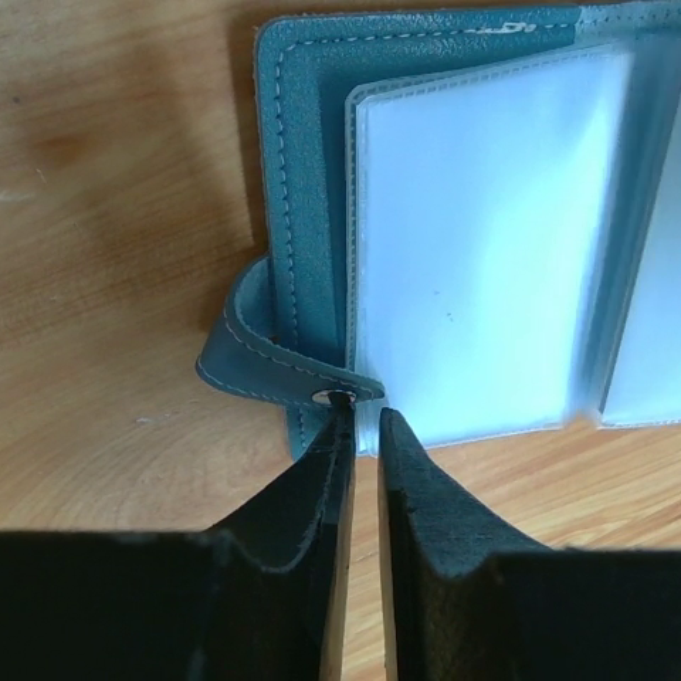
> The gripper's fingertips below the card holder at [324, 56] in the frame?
yes
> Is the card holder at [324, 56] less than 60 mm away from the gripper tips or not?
no
